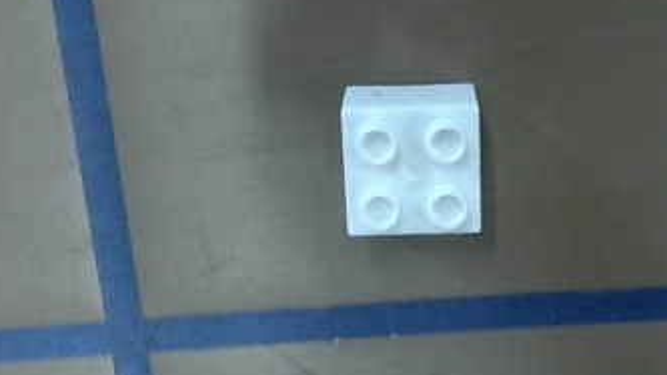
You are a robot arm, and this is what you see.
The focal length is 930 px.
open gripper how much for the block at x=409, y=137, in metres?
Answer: 0.031 m
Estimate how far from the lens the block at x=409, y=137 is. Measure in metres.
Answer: 0.216 m
